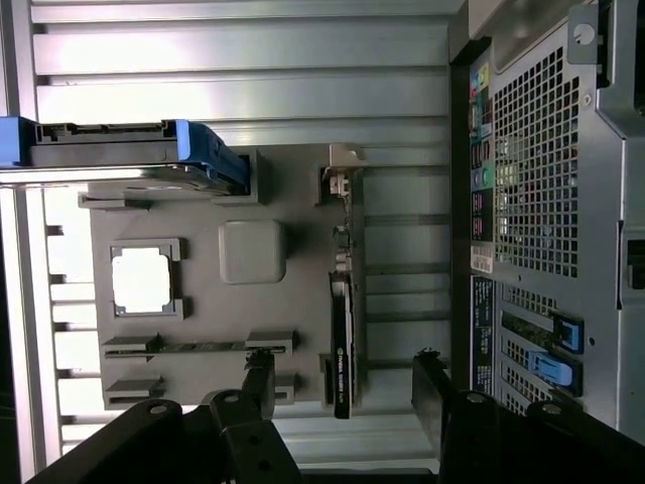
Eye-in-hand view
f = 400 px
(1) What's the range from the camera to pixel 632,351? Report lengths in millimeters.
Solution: 158 mm.
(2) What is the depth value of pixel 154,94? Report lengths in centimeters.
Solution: 31.5 cm.
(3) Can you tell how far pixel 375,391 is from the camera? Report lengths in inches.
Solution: 13.0 in.
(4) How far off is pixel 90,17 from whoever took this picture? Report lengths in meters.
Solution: 0.312 m.
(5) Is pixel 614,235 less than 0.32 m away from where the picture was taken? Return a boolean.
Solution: True
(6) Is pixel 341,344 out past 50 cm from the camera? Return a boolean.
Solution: False
